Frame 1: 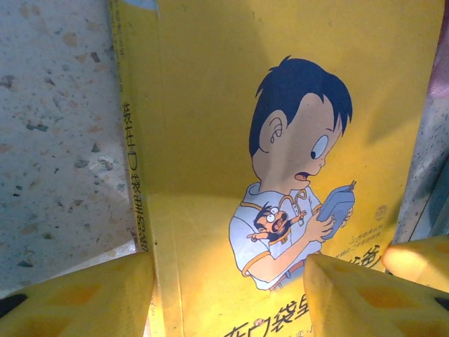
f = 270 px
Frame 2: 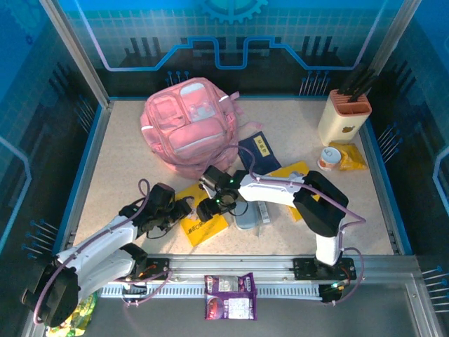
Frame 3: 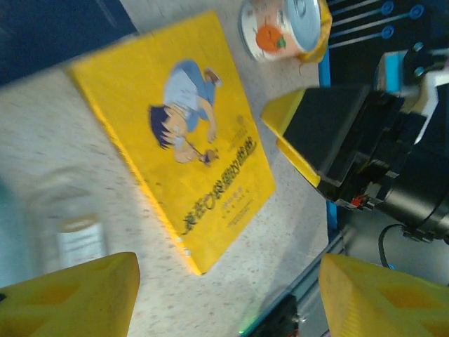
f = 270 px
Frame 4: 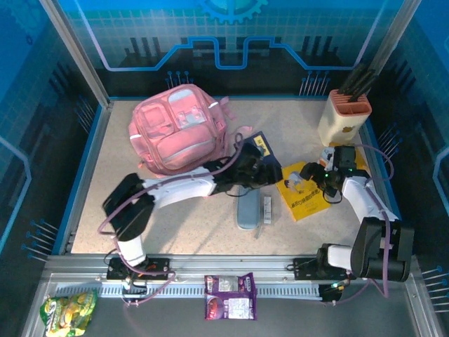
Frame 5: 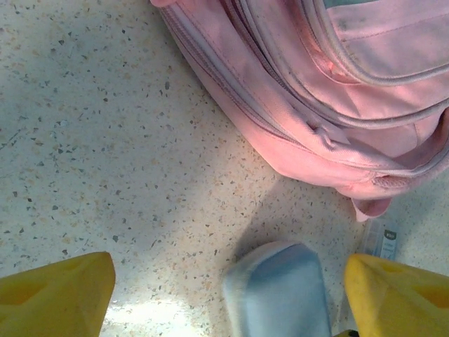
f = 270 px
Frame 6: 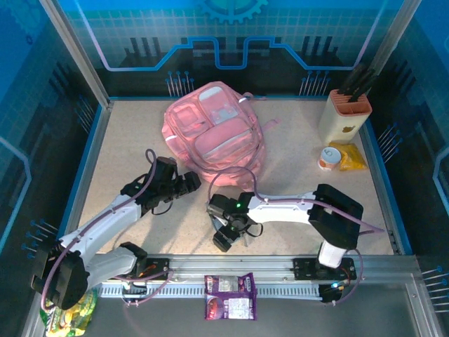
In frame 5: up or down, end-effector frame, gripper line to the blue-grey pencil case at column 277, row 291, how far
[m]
0.083 m down
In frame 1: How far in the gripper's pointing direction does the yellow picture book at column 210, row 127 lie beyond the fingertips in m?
0.018 m
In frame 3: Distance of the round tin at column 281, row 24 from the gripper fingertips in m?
0.263 m
